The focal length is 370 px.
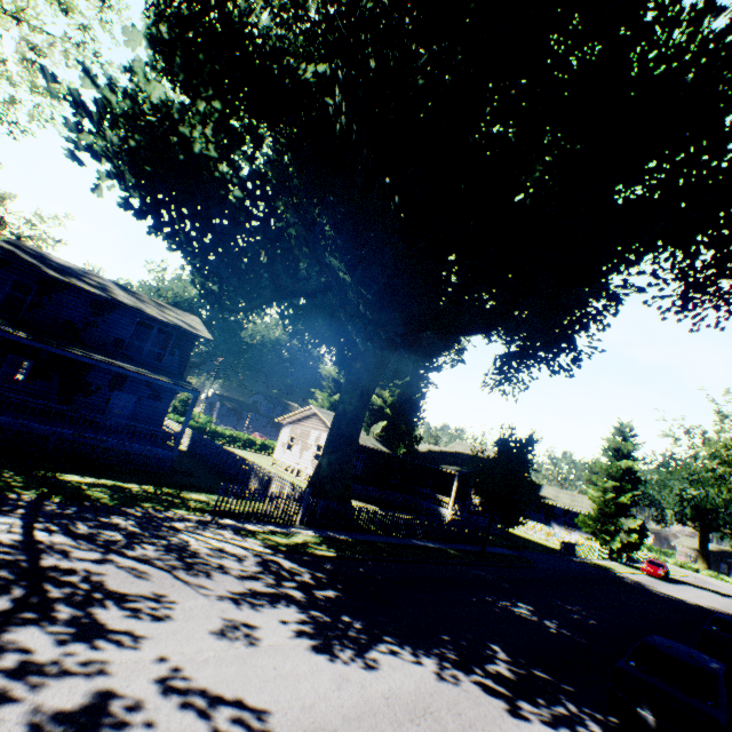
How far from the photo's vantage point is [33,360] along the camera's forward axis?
63.5ft

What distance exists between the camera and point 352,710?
5730 millimetres

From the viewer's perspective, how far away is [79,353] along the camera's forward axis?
16500mm

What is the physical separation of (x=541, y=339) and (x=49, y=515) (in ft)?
82.3

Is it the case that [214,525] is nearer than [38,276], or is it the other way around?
[214,525]

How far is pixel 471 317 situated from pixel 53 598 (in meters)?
17.9

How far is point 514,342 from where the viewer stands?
94.3ft

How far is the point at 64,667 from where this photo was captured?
4.98 metres

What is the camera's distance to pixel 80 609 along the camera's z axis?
247 inches

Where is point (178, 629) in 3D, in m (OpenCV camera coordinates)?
(-3.32, 4.68, 6.50)

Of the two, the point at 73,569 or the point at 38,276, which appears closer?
the point at 73,569

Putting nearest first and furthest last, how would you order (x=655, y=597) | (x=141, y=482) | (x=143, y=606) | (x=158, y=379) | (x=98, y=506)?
(x=143, y=606) → (x=98, y=506) → (x=141, y=482) → (x=158, y=379) → (x=655, y=597)

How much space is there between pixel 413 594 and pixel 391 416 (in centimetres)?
2452

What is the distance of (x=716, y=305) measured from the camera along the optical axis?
16203 mm

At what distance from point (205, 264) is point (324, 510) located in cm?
1191

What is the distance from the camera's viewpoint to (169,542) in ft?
33.3

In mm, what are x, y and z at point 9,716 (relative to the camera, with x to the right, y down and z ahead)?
(-3989, 3925, 4098)

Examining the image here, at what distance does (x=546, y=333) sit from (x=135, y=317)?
2564cm

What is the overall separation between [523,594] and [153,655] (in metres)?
15.2

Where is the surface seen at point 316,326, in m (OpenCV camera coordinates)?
(-3.19, -2.53, 23.48)

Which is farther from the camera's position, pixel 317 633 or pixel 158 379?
pixel 158 379

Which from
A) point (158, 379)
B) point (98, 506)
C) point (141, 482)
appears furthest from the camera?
point (158, 379)

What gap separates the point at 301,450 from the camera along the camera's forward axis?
113 ft
